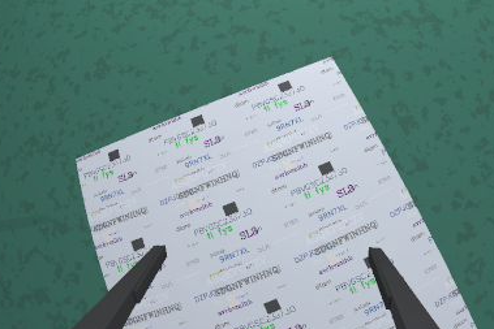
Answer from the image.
My fingers reach the spot at <214, 73> once I move 2 inches to the left, 2 inches up and 6 inches forward.
According to the wrist camera, the sheet of paper at <273, 260> sits relative to the claw's center line at 2 inches down.
Measured at the fingertips, my distance to the spot at <274, 21> is 8 inches.
The approach depth from the fingertips to the sheet of paper at <273, 260> is about 3 inches.
